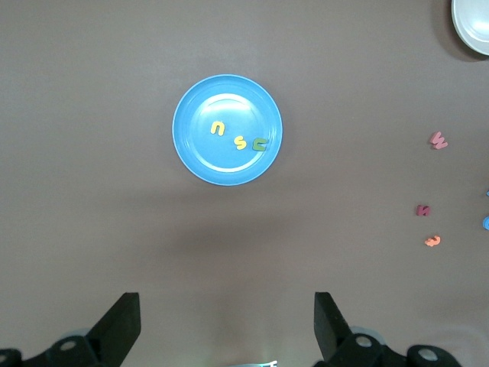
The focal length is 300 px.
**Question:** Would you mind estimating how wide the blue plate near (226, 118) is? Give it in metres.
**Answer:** 0.196 metres.

